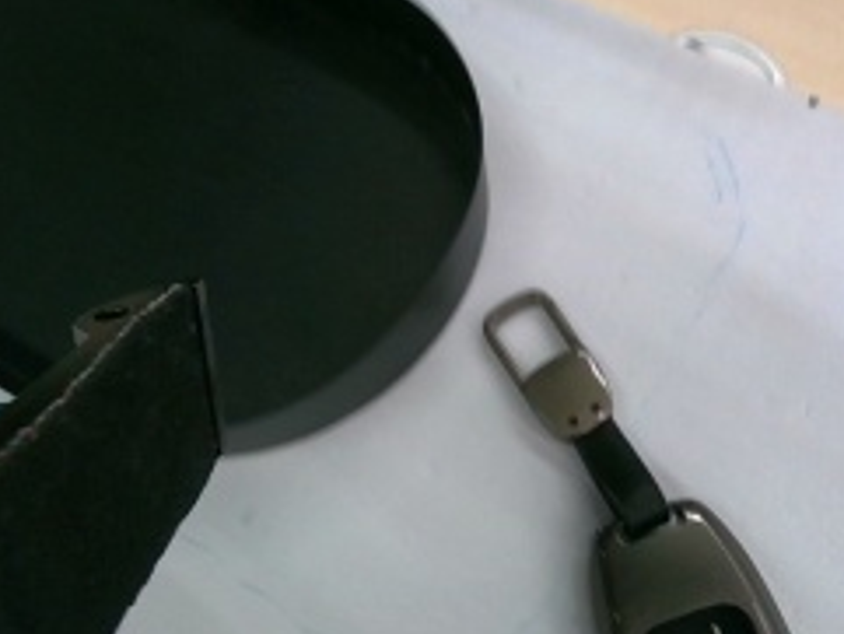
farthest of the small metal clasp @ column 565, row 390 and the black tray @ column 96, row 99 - the black tray
